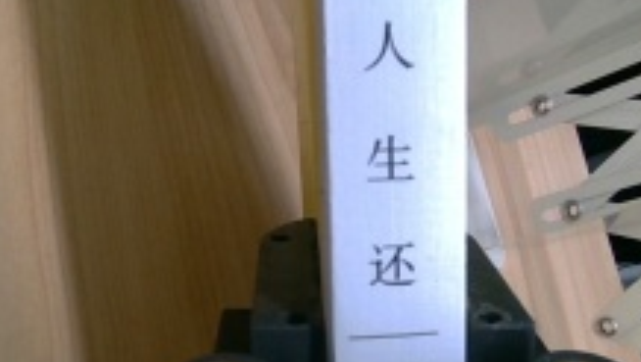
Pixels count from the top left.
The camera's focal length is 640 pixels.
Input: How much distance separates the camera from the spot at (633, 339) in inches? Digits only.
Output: 11.3
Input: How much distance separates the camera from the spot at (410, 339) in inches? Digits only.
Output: 2.8
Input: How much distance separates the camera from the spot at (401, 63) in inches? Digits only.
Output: 2.7
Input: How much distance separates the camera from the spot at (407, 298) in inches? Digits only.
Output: 2.8
